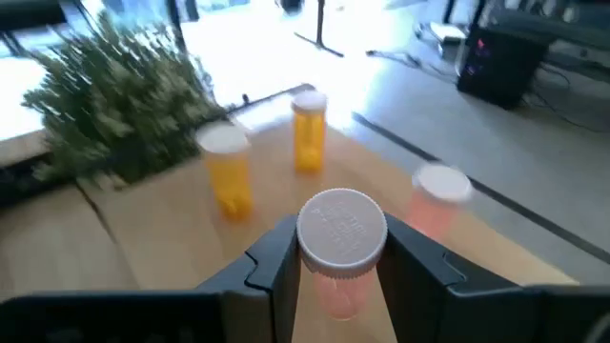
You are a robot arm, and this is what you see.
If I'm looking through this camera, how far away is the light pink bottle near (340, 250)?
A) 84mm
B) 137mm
A)
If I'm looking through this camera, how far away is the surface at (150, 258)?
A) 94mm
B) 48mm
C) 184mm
C)
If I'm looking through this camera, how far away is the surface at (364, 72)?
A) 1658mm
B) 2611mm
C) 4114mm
B)
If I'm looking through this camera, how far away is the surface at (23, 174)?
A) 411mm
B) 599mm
A)
